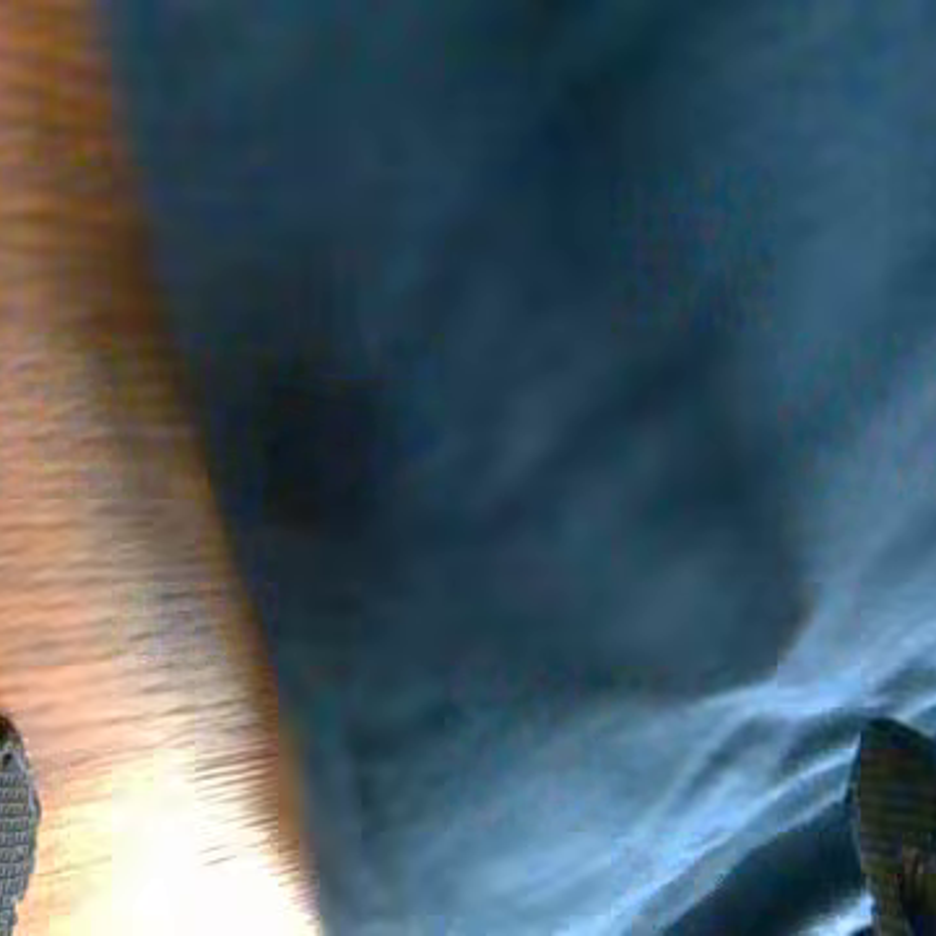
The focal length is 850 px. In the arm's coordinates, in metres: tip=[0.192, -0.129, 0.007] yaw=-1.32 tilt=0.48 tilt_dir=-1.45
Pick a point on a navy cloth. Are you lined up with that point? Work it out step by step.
Navy cloth: pixel (724, 313)
Going straight down, the gripper lands at: (368, 655)
Error right in the image ≈ 0.052 m
Error up in the image ≈ 0.039 m
Image right, in the arm's axes = (cos(yaw), sin(yaw)) = (cos(-1.32), sin(-1.32)) = (0.248, -0.969)
Image up, in the arm's axes = (-sin(yaw), cos(yaw)) = (0.969, 0.248)
Move = error right · image right + error up · image up = 0.052 · (0.248, -0.969) + 0.039 · (0.969, 0.248) = (0.051, -0.041) m
Goal = tip + move = (0.192, -0.129) + (0.051, -0.041) = (0.243, -0.170) m
Length of the move = √(0.051² + (-0.041)²) = 0.065 m
Lined up (within 0.02 m)? 0.065 ≥ 0.02, so no
